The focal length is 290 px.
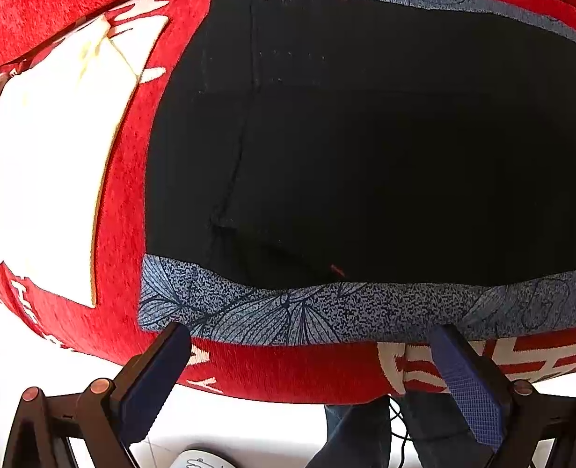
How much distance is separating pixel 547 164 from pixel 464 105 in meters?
0.084

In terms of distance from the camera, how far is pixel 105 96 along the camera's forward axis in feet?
0.775

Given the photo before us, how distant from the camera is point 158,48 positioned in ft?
0.792

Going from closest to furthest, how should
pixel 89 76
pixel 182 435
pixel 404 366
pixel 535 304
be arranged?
pixel 535 304
pixel 404 366
pixel 89 76
pixel 182 435

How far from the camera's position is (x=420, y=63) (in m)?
0.191

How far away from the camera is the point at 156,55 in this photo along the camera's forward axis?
0.784 ft

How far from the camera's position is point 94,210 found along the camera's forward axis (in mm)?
221

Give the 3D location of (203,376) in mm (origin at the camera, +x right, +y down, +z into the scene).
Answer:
(-77, 126, 228)

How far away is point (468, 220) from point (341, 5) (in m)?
0.233

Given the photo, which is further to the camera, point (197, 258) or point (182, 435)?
point (182, 435)

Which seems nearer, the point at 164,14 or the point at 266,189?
the point at 266,189

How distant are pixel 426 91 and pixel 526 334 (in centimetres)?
20.7

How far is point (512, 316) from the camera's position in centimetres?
14.9

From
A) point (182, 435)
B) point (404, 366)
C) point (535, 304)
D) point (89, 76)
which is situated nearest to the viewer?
point (535, 304)

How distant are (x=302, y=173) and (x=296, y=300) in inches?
3.18

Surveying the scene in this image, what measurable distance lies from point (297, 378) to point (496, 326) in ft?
0.521

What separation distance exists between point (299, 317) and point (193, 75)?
216 mm

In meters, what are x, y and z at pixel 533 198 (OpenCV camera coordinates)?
(0.181, -0.028, 0.156)

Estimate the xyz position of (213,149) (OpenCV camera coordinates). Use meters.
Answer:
(-0.055, -0.061, 0.199)

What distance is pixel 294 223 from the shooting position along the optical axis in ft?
0.598

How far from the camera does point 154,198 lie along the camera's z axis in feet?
0.652

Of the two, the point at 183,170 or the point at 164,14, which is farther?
the point at 164,14

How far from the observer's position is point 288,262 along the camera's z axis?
0.588ft
